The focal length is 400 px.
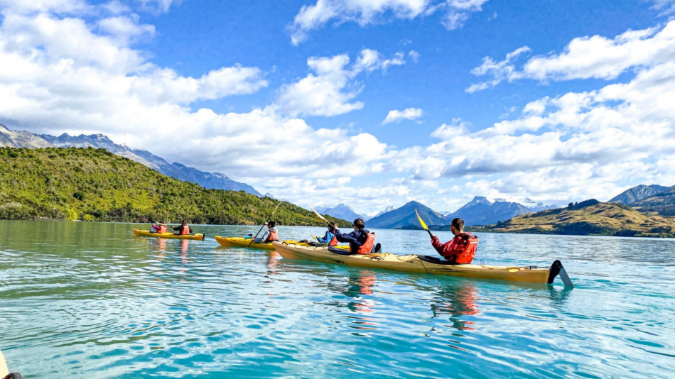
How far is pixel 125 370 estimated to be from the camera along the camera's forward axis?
258 inches

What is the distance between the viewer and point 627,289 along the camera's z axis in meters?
17.1

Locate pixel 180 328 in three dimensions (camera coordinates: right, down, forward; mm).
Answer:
(-3580, 3160, 9102)

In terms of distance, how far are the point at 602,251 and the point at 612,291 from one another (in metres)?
38.8

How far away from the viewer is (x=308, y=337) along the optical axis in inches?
343

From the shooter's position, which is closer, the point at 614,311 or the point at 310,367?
the point at 310,367

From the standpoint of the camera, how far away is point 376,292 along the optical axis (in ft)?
48.3

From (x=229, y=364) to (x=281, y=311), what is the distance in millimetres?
4095

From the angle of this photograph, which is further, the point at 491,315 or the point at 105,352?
the point at 491,315

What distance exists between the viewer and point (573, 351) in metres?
8.21

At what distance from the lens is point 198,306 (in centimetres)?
1149

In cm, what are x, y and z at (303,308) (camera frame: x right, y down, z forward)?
(-98, 346, 1162)

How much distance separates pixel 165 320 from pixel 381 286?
891 centimetres

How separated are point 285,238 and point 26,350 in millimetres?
56987

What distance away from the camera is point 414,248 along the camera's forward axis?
4638cm

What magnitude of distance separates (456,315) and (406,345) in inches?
143

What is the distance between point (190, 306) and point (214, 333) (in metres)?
2.99

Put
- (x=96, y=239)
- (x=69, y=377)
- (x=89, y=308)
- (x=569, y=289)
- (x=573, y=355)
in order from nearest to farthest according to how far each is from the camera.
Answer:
(x=69, y=377) < (x=573, y=355) < (x=89, y=308) < (x=569, y=289) < (x=96, y=239)

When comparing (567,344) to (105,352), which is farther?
(567,344)

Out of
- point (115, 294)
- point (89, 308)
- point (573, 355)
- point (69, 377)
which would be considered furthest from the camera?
point (115, 294)

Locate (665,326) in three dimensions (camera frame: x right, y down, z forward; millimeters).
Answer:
(8778, 3661, 10711)

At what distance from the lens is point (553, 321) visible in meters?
10.9

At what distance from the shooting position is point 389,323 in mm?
10133
